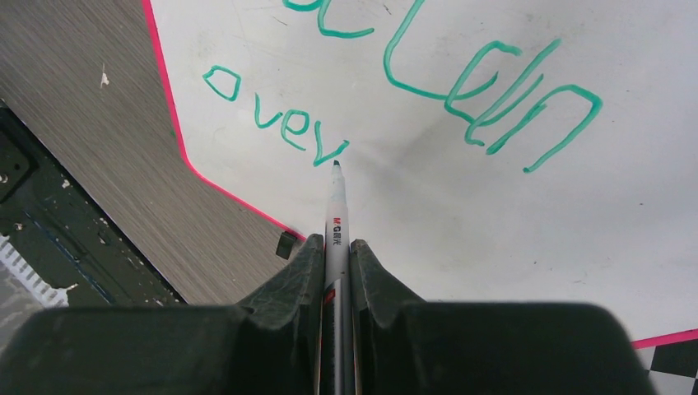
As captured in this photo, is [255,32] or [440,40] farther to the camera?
[255,32]

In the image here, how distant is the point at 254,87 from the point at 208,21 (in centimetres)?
4.0

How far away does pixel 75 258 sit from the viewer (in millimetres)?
379

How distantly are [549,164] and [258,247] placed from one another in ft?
0.895

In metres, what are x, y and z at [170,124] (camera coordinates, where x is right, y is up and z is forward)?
(-0.170, 0.076, 0.347)

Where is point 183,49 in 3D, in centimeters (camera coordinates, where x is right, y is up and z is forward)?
(-9.5, 9.1, 21.0)

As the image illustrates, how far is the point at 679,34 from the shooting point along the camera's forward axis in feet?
0.342

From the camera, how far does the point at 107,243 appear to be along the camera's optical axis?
373 millimetres

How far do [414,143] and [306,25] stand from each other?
0.248 feet

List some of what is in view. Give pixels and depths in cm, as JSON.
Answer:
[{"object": "marker", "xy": [336, 218], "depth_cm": 15.1}, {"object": "green writing", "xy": [491, 104], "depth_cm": 14.7}]

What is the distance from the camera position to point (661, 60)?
0.110 m

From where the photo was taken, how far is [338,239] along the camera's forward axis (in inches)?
5.58

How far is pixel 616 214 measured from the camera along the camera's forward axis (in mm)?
155

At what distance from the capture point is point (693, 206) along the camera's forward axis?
0.138 metres

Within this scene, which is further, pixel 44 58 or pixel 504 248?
pixel 44 58

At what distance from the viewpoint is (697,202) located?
136mm

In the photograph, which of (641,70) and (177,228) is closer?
(641,70)

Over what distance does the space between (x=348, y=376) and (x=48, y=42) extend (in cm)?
44.3
